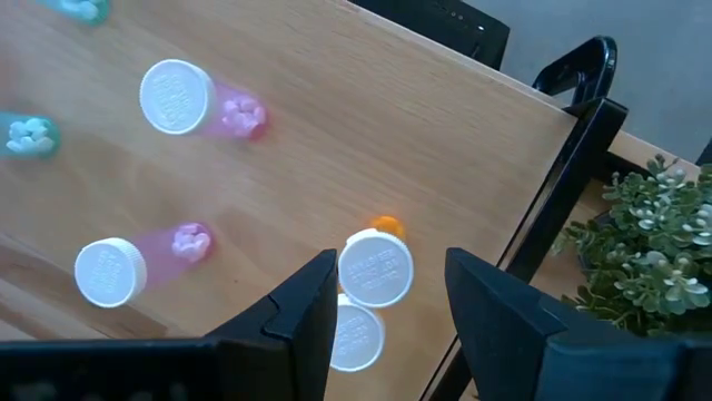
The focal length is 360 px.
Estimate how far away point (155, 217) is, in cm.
20.0
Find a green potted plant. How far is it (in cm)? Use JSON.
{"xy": [653, 222], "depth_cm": 17.2}
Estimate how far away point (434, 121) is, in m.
0.177
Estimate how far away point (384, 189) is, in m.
0.184
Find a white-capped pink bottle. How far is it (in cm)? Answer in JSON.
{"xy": [122, 266], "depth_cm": 13.6}
